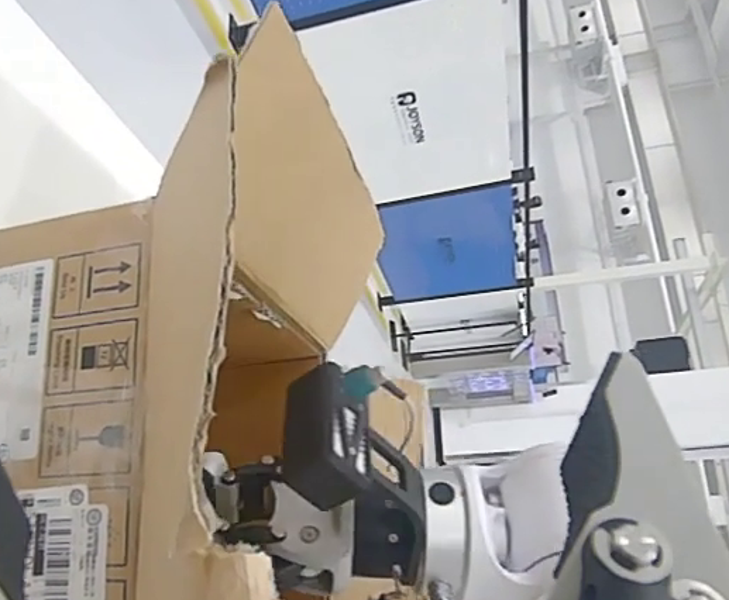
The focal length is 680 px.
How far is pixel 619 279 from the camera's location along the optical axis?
8297 mm

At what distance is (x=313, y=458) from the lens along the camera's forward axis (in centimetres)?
30.9

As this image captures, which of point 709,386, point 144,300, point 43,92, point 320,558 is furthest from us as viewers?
point 709,386

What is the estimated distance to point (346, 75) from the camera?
297.8cm

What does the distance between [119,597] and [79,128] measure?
0.41 metres

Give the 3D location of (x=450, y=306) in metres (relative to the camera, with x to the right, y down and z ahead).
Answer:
(0.696, 0.057, 5.640)

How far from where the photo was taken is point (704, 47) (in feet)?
27.99

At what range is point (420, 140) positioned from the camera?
341.2 cm

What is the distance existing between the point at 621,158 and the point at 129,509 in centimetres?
884.1

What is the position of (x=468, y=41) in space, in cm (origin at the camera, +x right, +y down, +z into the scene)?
(41.5, -104.3, 282.5)

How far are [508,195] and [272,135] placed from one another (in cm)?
362.2

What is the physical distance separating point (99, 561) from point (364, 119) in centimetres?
315.1

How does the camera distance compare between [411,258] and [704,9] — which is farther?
[704,9]

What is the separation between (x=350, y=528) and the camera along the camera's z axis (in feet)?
1.24

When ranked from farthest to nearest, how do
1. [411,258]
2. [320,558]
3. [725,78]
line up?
1. [725,78]
2. [411,258]
3. [320,558]

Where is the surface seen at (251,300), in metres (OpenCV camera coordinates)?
(-0.079, 0.000, 0.475)

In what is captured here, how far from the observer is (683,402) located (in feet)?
22.15

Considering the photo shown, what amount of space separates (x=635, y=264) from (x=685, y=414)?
2162 mm

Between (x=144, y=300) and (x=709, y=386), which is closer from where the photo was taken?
(x=144, y=300)

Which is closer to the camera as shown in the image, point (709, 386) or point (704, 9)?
point (709, 386)

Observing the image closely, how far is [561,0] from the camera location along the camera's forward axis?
865.0 cm

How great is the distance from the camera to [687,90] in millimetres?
8510

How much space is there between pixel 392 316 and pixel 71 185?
199.35 inches
